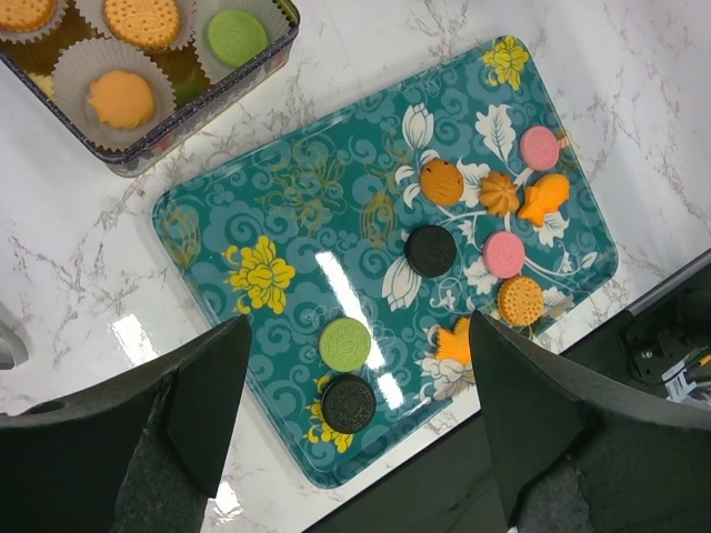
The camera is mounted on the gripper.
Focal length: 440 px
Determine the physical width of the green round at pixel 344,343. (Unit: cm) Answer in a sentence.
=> The real width of the green round at pixel 344,343 is roughly 4.3 cm.
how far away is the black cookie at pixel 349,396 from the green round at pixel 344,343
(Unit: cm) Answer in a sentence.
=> A string stretched from the green round at pixel 344,343 to the black cookie at pixel 349,396 would measure 4.3 cm.
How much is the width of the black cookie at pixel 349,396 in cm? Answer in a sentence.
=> The true width of the black cookie at pixel 349,396 is 4.5 cm.
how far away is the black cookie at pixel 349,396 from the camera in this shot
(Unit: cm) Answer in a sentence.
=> The distance from the camera to the black cookie at pixel 349,396 is 35.1 cm.
